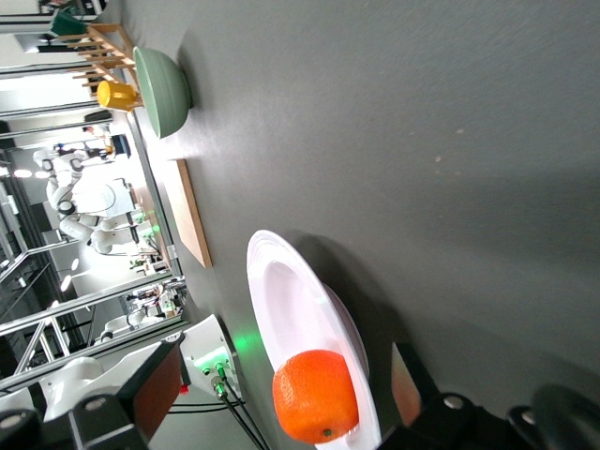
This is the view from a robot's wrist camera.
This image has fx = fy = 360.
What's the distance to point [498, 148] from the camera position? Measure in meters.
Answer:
0.139 m
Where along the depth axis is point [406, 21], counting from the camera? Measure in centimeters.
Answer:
16.0 cm
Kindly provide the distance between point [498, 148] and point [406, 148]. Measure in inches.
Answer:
1.9 in
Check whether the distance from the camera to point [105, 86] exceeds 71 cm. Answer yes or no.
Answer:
yes
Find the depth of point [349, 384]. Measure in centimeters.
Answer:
25.1 cm
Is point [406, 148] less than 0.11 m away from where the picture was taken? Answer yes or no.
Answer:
no
